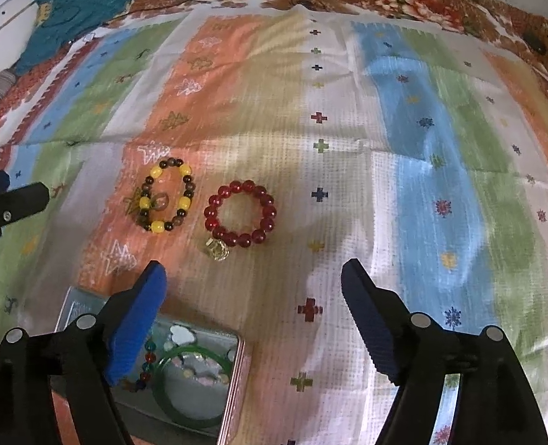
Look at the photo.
Estimate how far from the lens the surface at (491,172) is. Measure in centimeters. Return JSON.
Answer: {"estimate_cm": 27.8}
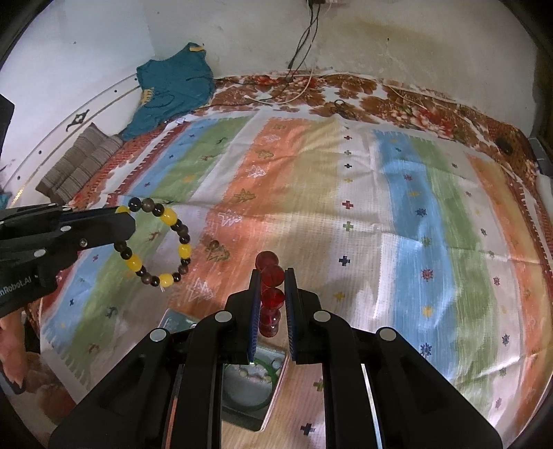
Estimate how far from the lens the surface at (442,114) is. Measure in centimeters. Return JSON.
Answer: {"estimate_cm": 53.5}
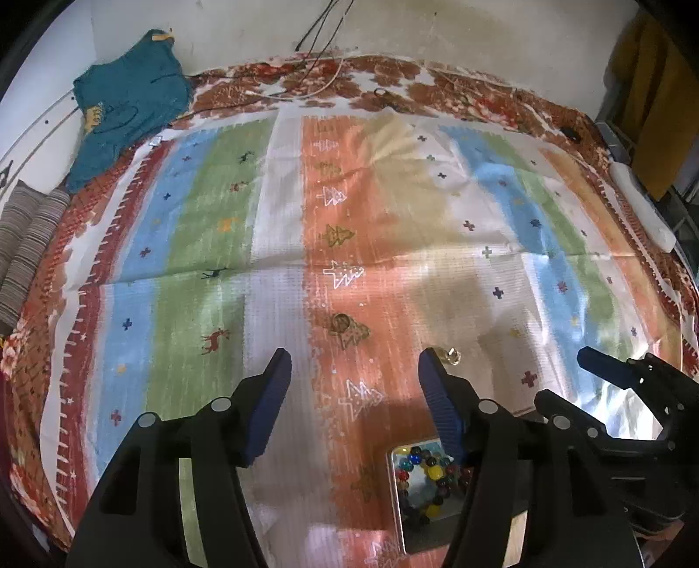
Estimate how far from the lens the surface at (254,110) is. Measure in centimeters. Return JSON.
Answer: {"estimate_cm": 49.0}
